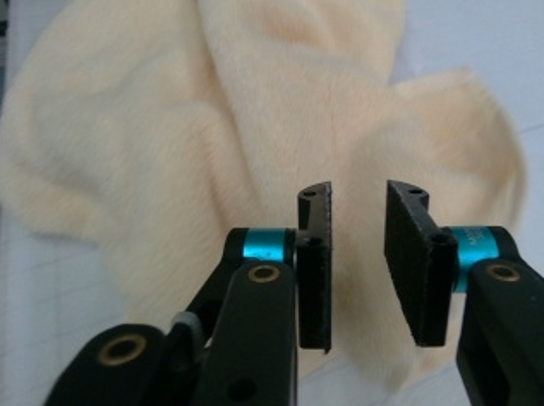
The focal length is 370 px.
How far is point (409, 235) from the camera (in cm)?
8.9
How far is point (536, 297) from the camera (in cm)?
6.2
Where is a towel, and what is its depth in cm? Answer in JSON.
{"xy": [203, 139], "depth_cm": 17.2}
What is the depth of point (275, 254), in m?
0.08
